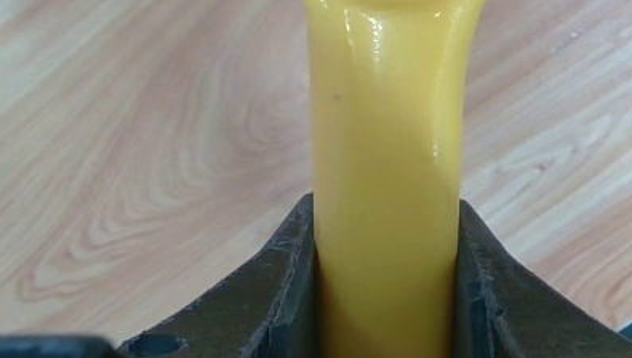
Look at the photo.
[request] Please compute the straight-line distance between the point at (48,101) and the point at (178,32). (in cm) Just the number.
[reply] 6
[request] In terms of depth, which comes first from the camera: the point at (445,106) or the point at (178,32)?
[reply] point at (445,106)
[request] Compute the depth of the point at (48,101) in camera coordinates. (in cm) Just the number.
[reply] 30
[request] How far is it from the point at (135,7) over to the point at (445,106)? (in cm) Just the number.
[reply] 22
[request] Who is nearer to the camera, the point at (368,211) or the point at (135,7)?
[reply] point at (368,211)
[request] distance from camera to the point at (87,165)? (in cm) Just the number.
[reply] 31
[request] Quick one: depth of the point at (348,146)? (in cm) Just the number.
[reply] 10
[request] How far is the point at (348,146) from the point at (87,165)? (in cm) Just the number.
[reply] 23
